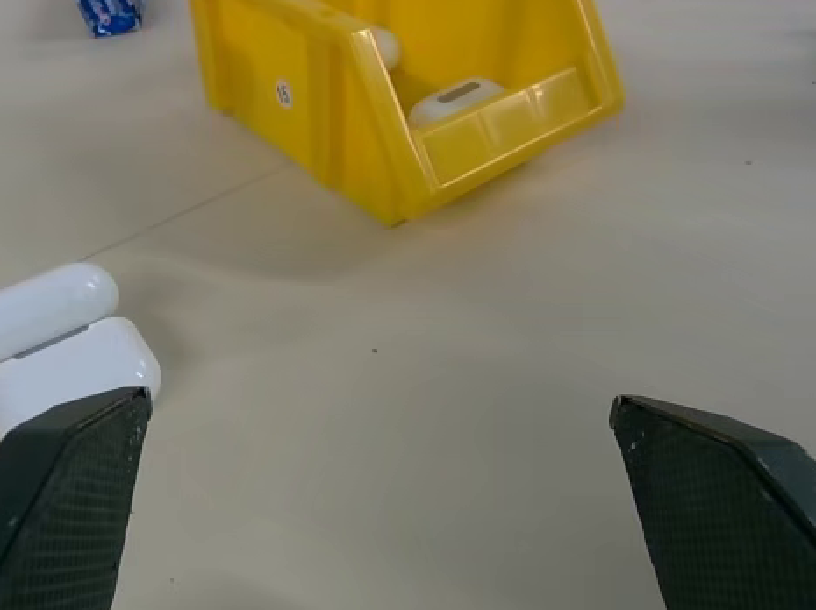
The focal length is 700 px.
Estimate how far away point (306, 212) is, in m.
0.309
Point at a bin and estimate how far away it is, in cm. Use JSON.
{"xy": [290, 58], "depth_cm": 28.1}
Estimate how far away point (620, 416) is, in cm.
10.2
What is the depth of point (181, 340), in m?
0.256
